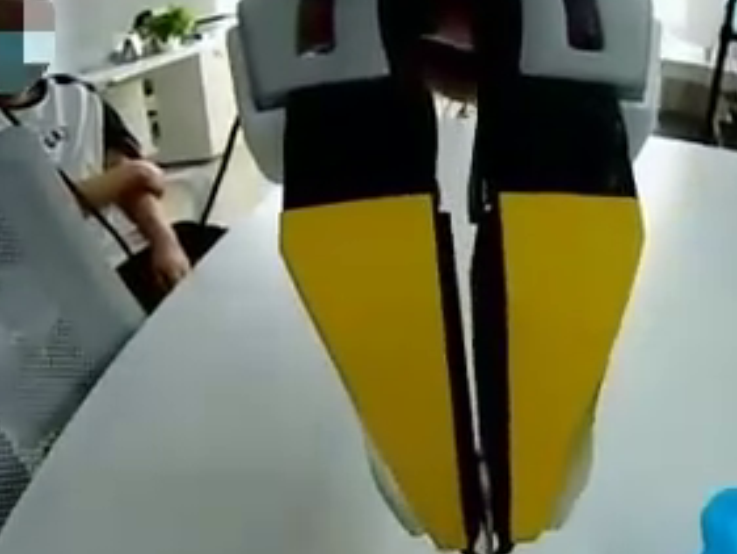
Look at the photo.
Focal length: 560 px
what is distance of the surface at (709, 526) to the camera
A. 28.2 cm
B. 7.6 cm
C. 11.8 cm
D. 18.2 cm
C
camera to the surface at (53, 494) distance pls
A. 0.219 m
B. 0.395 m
A
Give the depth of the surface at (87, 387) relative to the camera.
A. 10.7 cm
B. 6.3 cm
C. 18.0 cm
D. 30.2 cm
D
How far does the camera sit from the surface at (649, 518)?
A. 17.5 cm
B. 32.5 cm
A
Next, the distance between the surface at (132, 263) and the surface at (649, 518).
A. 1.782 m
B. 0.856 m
B
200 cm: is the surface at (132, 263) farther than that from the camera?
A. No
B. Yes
A
